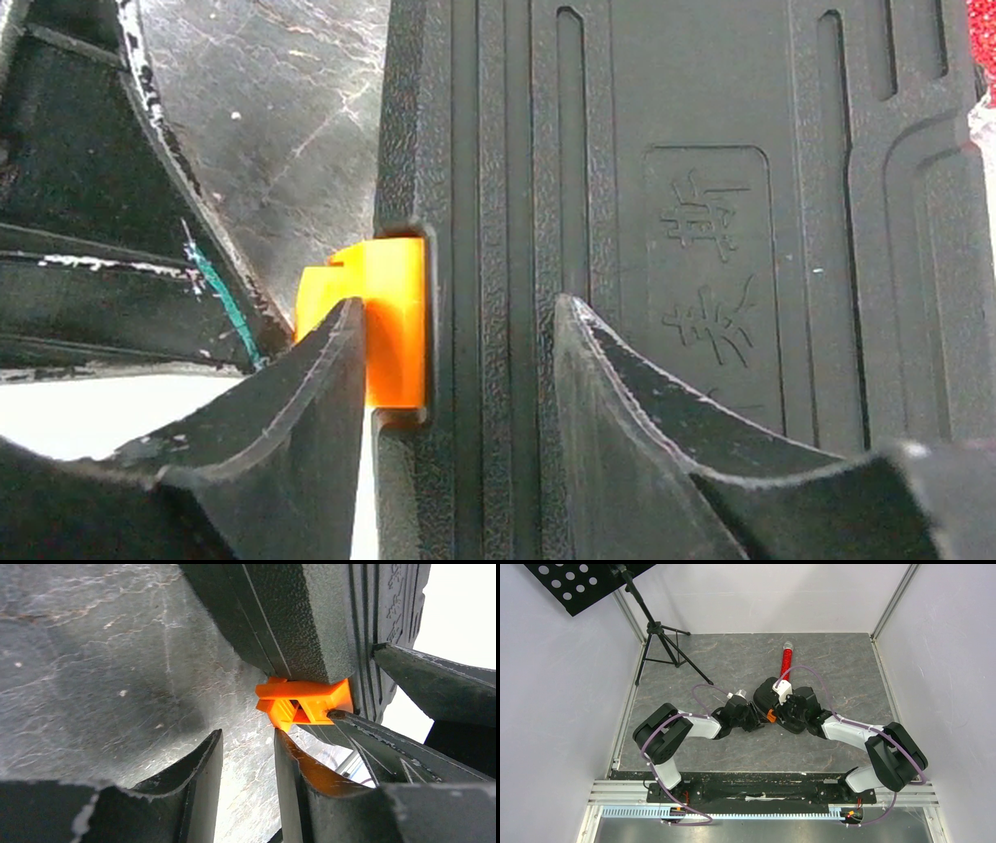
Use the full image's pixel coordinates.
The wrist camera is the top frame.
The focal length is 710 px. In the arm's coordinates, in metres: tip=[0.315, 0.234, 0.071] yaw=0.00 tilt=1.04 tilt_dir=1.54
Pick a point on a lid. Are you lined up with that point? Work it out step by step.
Lid: pixel (696, 83)
Spot straight below the gripper: (463, 314)
Offset right in the image: about 0.055 m
Offset up in the image: about 0.053 m
Image right, in the arm's axes = (cos(yaw), sin(yaw)) = (cos(0.00), sin(0.00)) = (1.000, 0.000)
Image up, in the arm's axes = (-sin(yaw), cos(yaw)) = (0.000, 1.000)
Move = offset right * image right + offset up * image up = 0.055 * (1.000, 0.000) + 0.053 * (0.000, 1.000) = (0.055, 0.053) m
Target = tip + move = (0.315, 0.234) + (0.055, 0.053) = (0.370, 0.287) m
Length of the move = sqrt(0.055^2 + 0.053^2) = 0.076 m
Lined up (within 0.02 m)? 0.076 >= 0.02, so no
